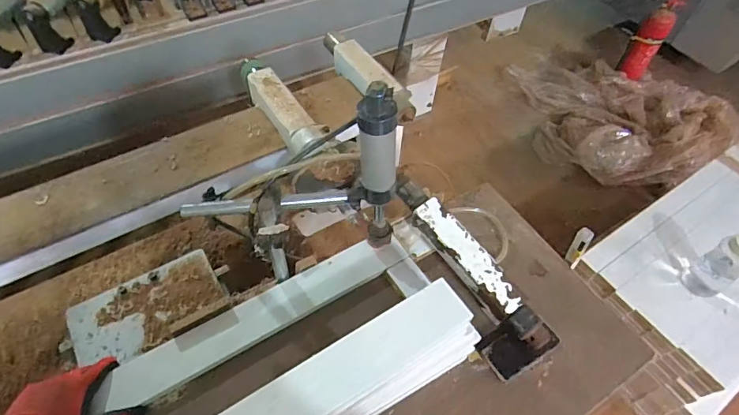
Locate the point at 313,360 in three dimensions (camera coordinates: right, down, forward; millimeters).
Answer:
(-62, 170, 504)

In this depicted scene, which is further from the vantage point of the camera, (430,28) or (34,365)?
(430,28)

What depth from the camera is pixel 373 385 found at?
523mm

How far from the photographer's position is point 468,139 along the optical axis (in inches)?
84.77

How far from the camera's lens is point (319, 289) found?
678 millimetres

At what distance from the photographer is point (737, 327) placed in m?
1.162

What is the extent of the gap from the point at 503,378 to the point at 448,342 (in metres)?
0.127

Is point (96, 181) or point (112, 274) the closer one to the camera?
point (96, 181)

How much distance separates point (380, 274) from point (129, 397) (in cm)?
37.5

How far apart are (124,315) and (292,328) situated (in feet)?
0.955

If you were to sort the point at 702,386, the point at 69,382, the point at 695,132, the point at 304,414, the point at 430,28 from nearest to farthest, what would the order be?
the point at 304,414, the point at 69,382, the point at 702,386, the point at 430,28, the point at 695,132

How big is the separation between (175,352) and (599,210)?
1.825 metres

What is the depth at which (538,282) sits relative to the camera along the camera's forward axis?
0.732m

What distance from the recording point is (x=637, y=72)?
2198 millimetres

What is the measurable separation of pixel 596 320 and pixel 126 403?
658 mm

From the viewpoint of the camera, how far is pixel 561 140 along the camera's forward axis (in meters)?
2.040

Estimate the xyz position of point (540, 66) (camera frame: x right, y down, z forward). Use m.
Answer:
(1.013, -0.835, 2.695)

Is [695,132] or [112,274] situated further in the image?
[695,132]

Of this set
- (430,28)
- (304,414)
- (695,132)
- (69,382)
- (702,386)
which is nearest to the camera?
(304,414)

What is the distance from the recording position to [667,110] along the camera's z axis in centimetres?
202.1

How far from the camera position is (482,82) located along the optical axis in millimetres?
2202

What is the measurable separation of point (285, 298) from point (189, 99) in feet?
2.780

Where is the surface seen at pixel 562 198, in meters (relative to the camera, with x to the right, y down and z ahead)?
(0.845, -0.040, 1.992)
